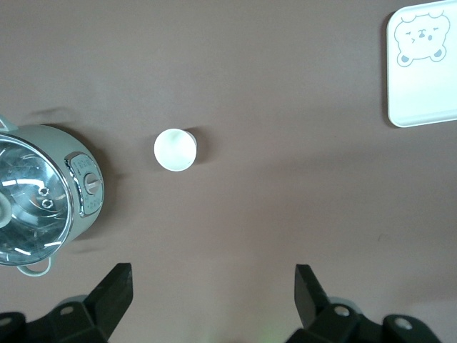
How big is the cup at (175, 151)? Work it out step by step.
True size ≈ 7.6 cm
Opposite edges: (175, 128), (175, 171)
Size in the image = 171 - 128 = 43 px
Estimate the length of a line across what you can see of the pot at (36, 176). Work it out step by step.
True size ≈ 26.2 cm
Opposite edges: (52, 127), (52, 265)
Size in the image = 265 - 127 = 138 px
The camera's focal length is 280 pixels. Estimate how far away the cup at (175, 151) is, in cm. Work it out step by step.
Distance from the camera = focal length · true size / size in the image = 280 · 7.6 / 43 = 49.5 cm
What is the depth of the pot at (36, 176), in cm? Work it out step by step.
Distance from the camera = focal length · true size / size in the image = 280 · 26.2 / 138 = 53.2 cm
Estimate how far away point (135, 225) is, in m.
0.624
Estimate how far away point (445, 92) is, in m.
0.549
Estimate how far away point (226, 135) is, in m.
0.574
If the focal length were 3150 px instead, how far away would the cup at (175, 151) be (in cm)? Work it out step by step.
Distance from the camera = focal length · true size / size in the image = 3150 · 7.6 / 43 = 556.7 cm
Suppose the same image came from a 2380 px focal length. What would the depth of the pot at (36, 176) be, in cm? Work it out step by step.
Distance from the camera = focal length · true size / size in the image = 2380 · 26.2 / 138 = 451.9 cm
